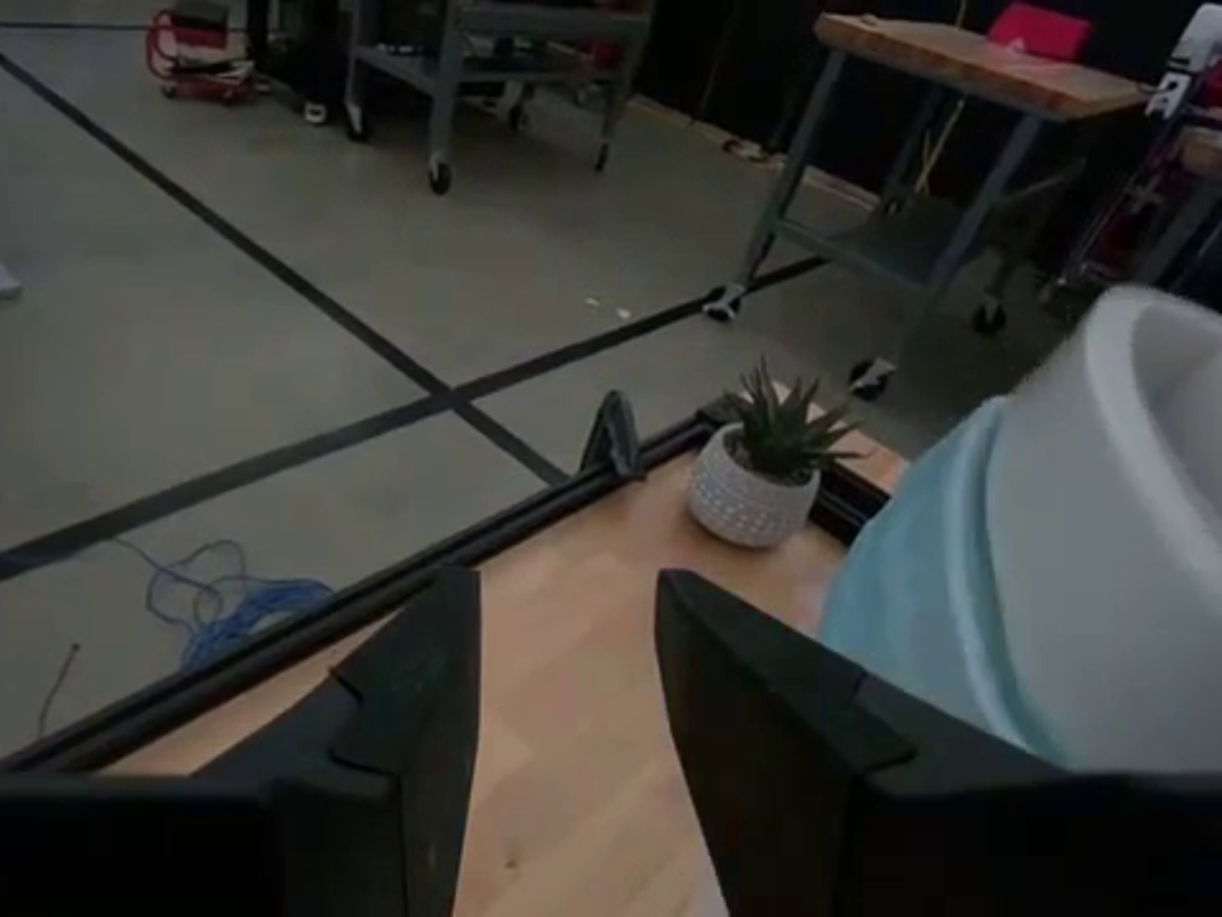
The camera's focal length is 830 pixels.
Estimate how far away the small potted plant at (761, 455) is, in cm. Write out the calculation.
True size: about 8.4 cm
Endpoints: (724, 428), (816, 496)
Size in pixels = sqrt((816 - 724)^2 + (496 - 428)^2) = 114 px
Depth = focal length * true size / size in pixels = 830 * 8.4 / 114 = 61.2 cm
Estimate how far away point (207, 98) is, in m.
3.80
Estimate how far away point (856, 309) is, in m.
3.29
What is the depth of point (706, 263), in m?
3.35
